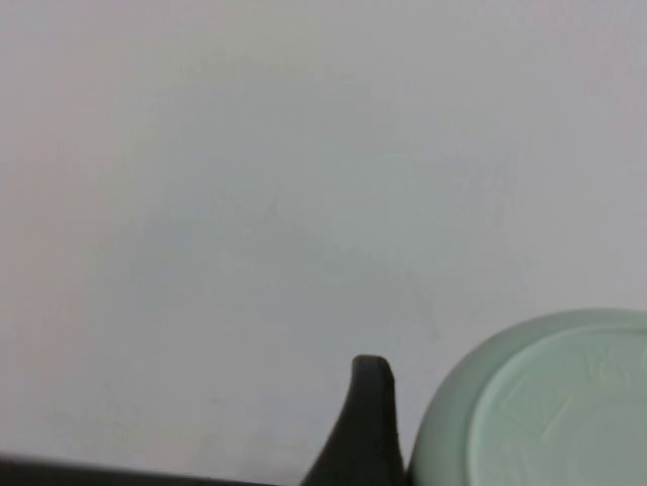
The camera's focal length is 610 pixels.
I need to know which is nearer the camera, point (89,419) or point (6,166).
point (6,166)
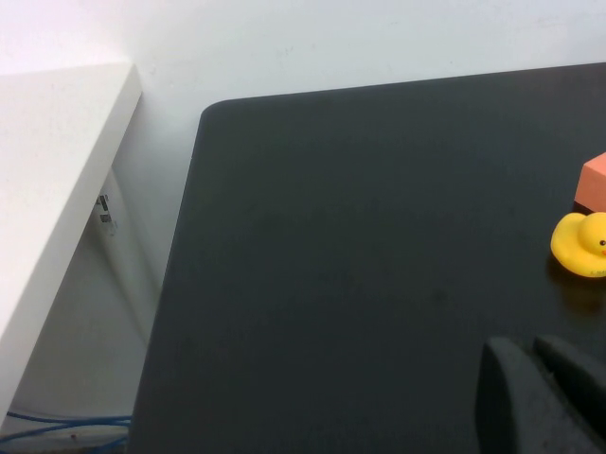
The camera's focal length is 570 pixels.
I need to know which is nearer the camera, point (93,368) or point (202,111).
point (202,111)
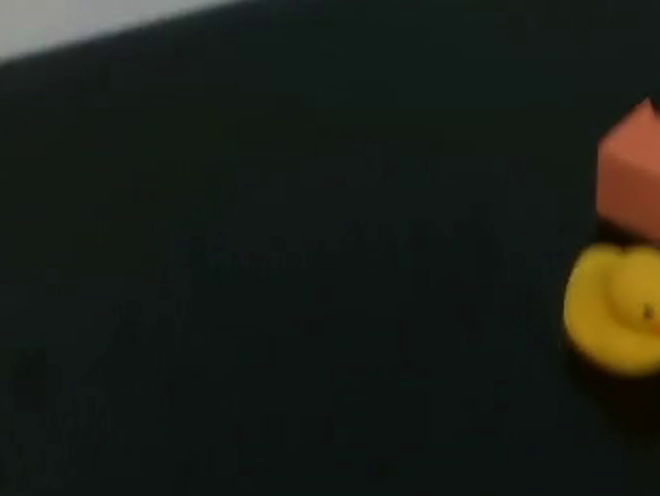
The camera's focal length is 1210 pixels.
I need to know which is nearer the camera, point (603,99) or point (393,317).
point (393,317)
